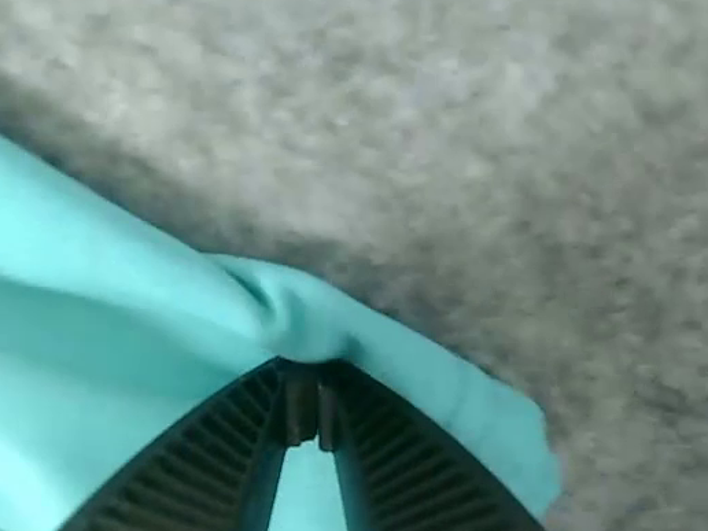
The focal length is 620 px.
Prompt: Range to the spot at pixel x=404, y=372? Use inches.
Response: I'd say 4.6in.

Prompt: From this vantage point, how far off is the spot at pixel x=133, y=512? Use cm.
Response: It's 8.5cm away.

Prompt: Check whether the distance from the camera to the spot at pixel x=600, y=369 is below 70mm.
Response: nope

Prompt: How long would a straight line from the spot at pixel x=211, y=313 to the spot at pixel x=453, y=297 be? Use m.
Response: It comes to 0.044m.

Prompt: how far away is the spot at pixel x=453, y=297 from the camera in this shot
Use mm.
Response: Close to 113mm.

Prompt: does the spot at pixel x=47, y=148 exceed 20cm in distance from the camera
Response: nope

